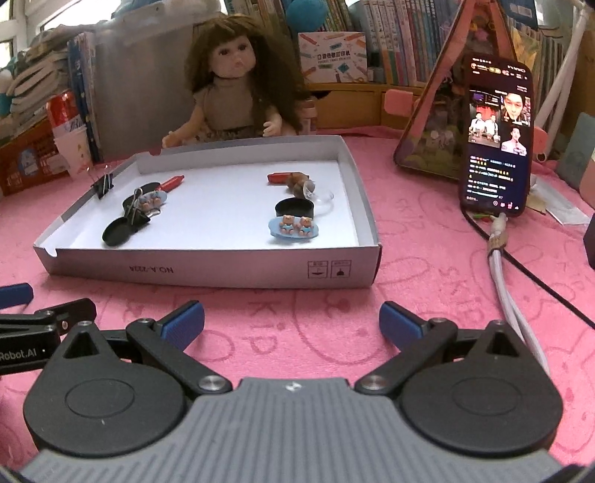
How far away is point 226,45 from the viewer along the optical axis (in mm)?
310

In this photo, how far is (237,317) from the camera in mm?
164

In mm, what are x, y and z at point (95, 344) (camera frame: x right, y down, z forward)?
(-58, 32, 61)

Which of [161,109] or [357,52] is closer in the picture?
[357,52]

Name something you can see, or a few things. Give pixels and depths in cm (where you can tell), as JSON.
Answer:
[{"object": "shallow white box", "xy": [222, 269], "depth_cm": 17.1}, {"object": "blue bear hair clip", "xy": [293, 226], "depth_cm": 21.9}, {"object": "cable", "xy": [499, 268]}, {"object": "lit phone", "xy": [497, 137], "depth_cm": 21.1}, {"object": "black lid", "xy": [295, 206], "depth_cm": 24.5}]

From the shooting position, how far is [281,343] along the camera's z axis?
0.149 m

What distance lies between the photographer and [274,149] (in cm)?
35.0

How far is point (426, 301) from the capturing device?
0.165 metres

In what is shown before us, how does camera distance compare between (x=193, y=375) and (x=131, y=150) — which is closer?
(x=193, y=375)

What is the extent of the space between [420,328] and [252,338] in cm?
9.6

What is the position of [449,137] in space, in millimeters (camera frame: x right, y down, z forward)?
(183, -117, 275)

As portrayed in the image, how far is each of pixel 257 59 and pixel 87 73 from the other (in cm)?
36.9

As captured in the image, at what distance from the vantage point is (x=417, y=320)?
3.93 inches

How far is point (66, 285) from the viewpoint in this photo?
18.3 cm

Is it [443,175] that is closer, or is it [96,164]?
[443,175]

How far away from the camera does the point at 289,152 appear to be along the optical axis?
35.0 centimetres

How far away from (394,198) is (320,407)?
0.838 feet

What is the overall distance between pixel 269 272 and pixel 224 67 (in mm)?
320
